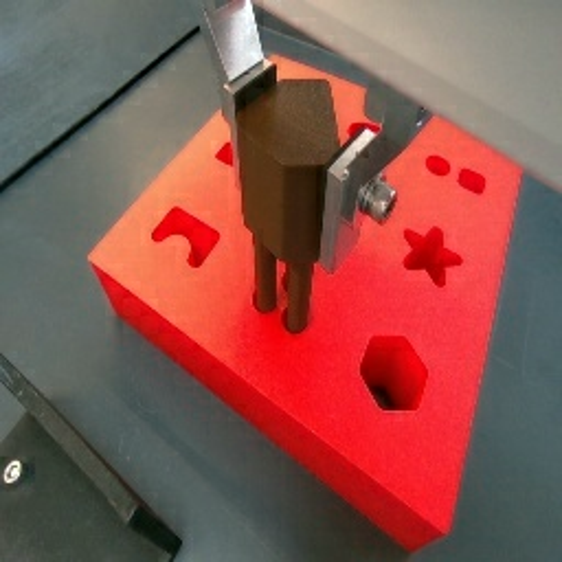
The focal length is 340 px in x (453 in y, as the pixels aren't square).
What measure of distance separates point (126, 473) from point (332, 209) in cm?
17.2

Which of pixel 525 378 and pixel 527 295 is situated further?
pixel 527 295

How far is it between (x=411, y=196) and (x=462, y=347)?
9.0cm

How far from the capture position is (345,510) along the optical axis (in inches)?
7.58

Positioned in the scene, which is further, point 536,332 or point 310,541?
point 536,332

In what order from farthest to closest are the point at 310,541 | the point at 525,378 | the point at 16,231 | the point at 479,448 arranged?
the point at 16,231 > the point at 525,378 > the point at 479,448 > the point at 310,541

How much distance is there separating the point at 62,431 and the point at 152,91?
315mm

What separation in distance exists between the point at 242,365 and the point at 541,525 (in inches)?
7.06

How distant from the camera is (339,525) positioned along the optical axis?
0.189 metres

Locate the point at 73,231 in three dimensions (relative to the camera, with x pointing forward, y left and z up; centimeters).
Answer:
(28.9, 17.1, 3.1)

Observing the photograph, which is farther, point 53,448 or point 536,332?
point 536,332

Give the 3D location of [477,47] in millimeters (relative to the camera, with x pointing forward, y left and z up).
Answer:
(60, -36, 31)

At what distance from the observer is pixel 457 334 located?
188mm

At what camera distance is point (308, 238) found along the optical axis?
13.6cm

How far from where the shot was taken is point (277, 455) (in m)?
0.206

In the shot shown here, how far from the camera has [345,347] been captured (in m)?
0.185

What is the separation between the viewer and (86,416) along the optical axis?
8.55 inches

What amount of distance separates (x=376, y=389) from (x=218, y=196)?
144mm

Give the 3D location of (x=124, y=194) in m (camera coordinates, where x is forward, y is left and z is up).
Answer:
(0.309, 0.137, 0.059)

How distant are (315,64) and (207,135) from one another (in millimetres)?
208

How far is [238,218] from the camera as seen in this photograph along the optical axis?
9.02 inches

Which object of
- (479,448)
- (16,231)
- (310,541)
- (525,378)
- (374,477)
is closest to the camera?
(374,477)

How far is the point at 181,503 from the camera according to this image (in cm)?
19.4
